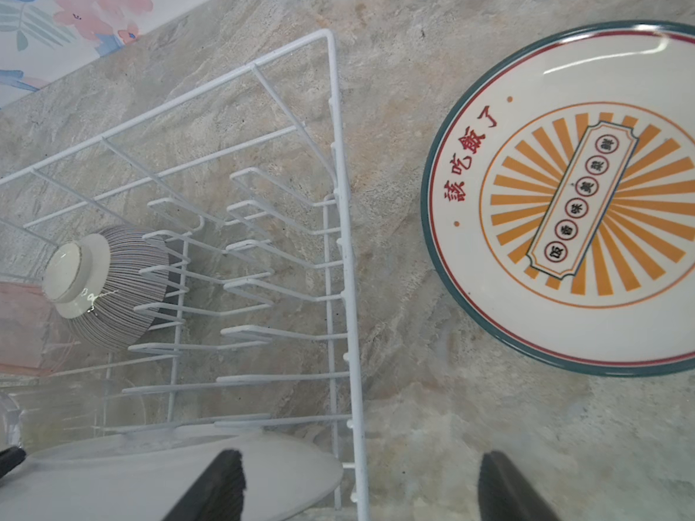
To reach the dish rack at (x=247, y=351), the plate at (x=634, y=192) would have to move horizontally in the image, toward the left.
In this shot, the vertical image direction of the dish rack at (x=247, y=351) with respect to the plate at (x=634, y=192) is down.
